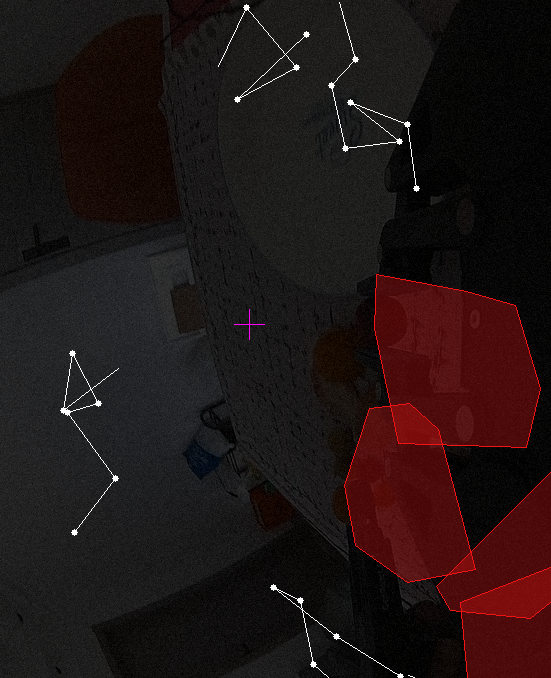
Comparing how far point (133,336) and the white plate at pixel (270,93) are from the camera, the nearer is the white plate at pixel (270,93).
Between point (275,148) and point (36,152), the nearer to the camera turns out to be point (275,148).
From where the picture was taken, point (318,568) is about 2277 mm away.
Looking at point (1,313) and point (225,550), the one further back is point (225,550).
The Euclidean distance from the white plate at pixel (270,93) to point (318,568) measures 2858 mm.
